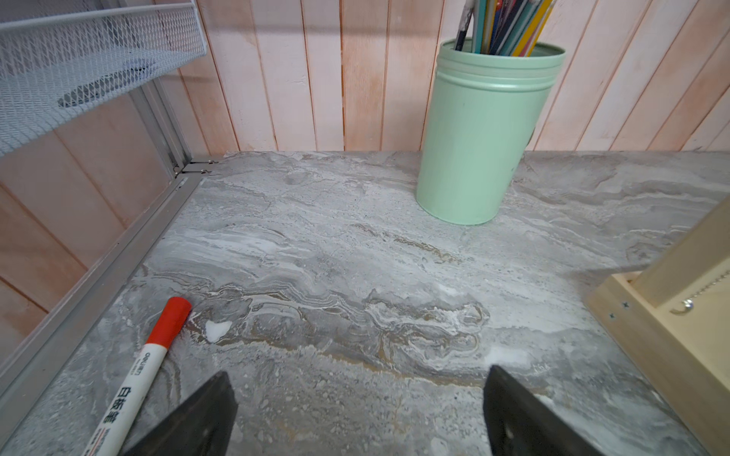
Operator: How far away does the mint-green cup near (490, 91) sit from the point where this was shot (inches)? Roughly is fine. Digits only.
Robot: 8
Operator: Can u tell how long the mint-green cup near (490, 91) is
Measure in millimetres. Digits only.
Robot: 153
